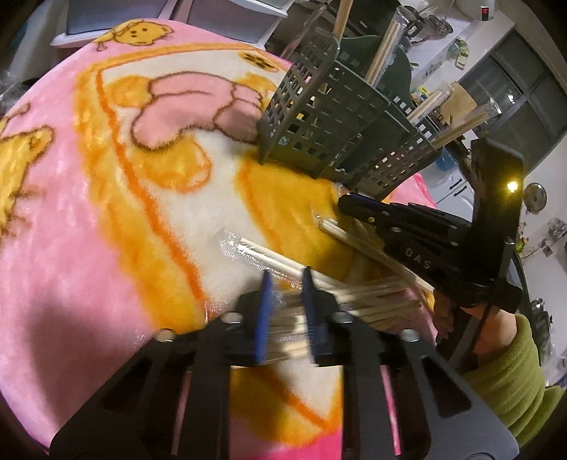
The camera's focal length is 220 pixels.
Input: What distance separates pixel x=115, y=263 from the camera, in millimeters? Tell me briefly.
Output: Around 87 mm.
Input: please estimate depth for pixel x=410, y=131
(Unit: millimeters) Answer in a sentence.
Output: I'd say 168 mm.
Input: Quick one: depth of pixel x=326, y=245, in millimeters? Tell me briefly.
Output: About 172 mm.
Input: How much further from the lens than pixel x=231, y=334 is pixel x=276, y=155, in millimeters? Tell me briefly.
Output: Around 119 mm deeper.
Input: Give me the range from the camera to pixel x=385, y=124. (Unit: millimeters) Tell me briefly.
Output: About 163 mm.
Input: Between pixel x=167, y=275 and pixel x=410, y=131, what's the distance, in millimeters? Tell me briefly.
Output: Looks like 226 mm.
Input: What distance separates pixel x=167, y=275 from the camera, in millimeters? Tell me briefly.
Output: 101 mm or so.
